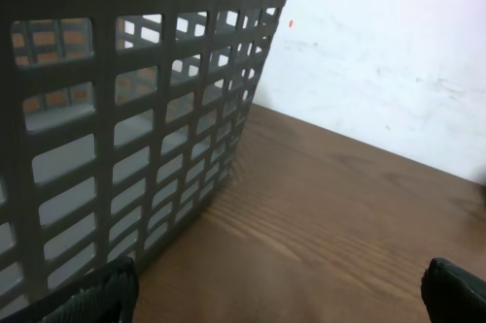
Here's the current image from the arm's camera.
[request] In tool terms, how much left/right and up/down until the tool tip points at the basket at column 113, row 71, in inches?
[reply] Adjust 2.5 inches to the left and 2.0 inches up.
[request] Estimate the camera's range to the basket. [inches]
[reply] Roughly 4.8 inches from the viewpoint.
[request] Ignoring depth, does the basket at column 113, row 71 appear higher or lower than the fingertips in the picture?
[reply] The basket at column 113, row 71 is higher in the picture.
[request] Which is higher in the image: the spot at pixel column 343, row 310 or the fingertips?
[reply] In the image, the fingertips appear higher than the spot at pixel column 343, row 310.
